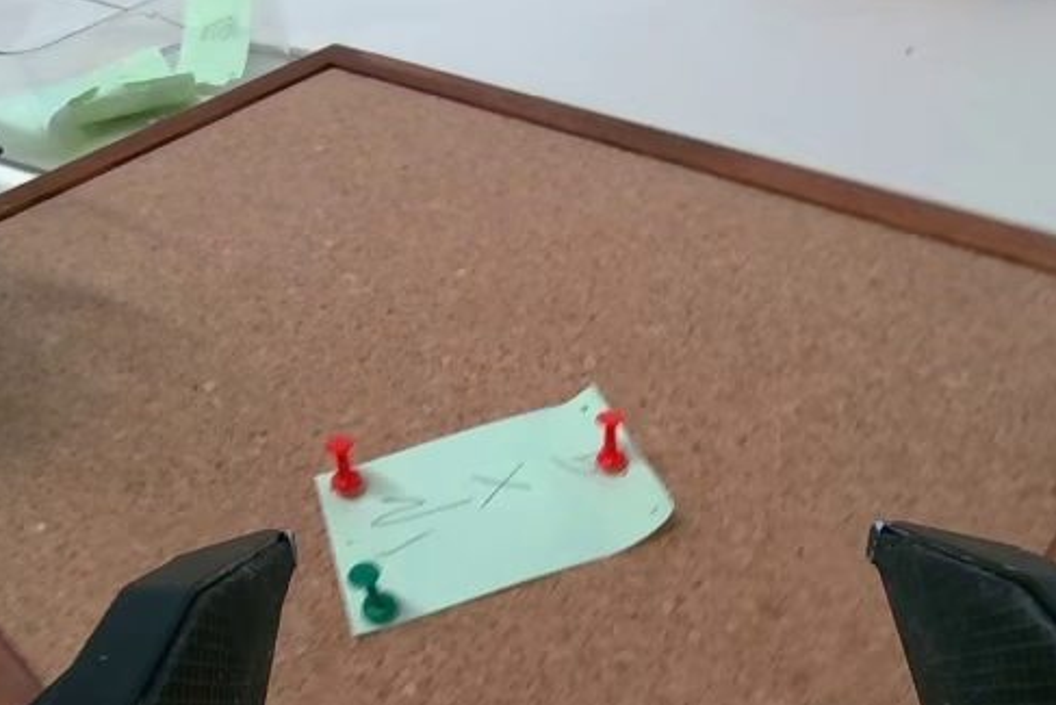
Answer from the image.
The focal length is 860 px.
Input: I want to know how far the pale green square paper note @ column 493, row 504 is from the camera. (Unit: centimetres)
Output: 20 cm, roughly.
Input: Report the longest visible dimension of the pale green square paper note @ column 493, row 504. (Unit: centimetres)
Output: I'd put the pale green square paper note @ column 493, row 504 at 8 cm.
